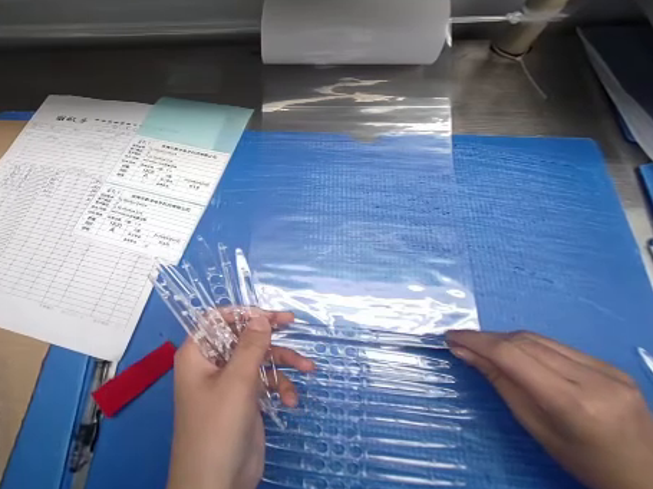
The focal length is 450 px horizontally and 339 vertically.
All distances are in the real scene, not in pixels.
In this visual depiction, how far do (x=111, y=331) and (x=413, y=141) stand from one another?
12.90 inches

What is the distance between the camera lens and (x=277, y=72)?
1.384 ft

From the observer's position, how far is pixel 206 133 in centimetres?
41.4

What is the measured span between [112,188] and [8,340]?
0.182 m

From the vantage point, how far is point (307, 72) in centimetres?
42.8

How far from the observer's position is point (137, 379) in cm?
35.0

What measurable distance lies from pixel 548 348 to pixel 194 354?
202 millimetres

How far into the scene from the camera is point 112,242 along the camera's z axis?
376 mm

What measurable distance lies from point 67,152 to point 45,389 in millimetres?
265

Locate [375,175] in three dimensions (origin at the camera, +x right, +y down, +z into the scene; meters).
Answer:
(0.043, -0.078, 0.415)

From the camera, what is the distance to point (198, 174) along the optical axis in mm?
402

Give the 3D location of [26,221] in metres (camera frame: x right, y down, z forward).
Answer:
(-0.269, -0.017, 0.373)

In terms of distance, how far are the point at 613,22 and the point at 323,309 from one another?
0.470m

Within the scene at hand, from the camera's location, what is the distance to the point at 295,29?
375 mm

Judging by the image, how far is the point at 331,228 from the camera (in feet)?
1.314

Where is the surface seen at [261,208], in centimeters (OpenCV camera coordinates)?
(-5.3, -3.9, 39.9)

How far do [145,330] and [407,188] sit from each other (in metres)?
0.261

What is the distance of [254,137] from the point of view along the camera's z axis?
16.51 inches
